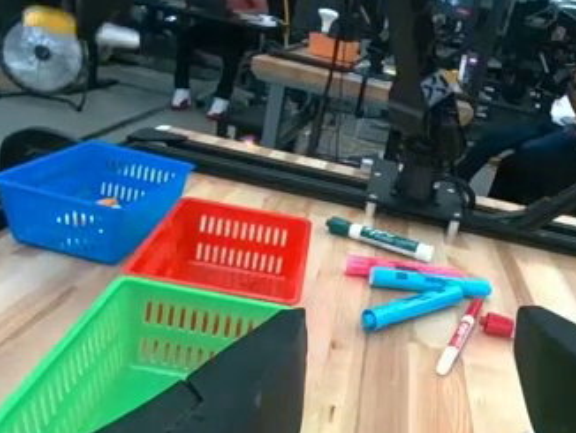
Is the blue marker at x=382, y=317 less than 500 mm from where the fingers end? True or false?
True.
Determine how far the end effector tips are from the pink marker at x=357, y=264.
Roughly 44.8 cm.
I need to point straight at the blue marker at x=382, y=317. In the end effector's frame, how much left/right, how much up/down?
0.3 cm right, 16.4 cm down.
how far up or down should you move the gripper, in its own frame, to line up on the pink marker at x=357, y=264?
15.9 cm down.
